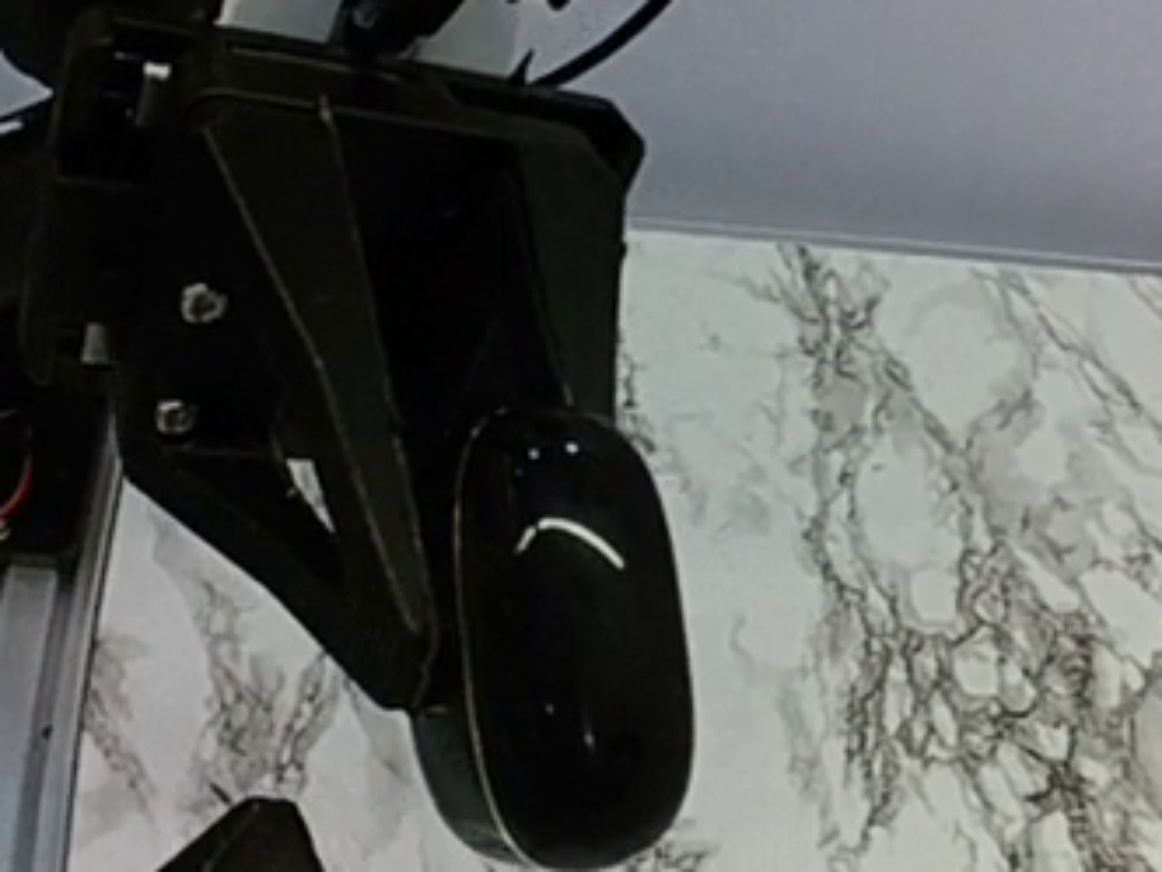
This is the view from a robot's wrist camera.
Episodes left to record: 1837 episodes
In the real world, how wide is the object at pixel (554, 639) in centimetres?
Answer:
Roughly 2.4 cm
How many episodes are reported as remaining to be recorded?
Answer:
There are 1837 episodes left to record.
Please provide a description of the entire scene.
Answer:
A black mechanical assembly with visible metal screws occupies the left and centre of the view, with a glossy, rounded black object at its lower end. Behind it is a white surface with dark, marble-like veining. A plain grey area extends across the upper right.
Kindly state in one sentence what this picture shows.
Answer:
The picture shows a black mechanical structure and a shiny, rounded black object in front of a white surface patterned like marble.
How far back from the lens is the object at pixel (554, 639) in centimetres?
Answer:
Roughly 11.6 cm
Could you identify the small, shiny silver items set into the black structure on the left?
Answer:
They appear to be metal screws or bolts.
